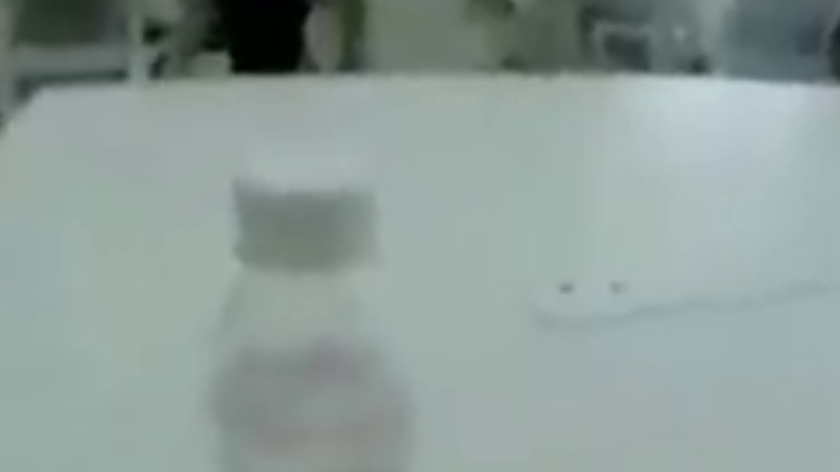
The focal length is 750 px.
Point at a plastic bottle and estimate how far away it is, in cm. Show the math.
Pixel: (313, 403)
Endpoints: (218, 424), (407, 424)
Size in pixels = 407 - 218 = 189 px
Real size ≈ 4.5 cm
Depth = focal length × real size / size in pixels = 750 × 4.5 / 189 = 17.9 cm
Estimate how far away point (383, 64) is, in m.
3.057
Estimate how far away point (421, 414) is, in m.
0.348
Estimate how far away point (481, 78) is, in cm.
97.8
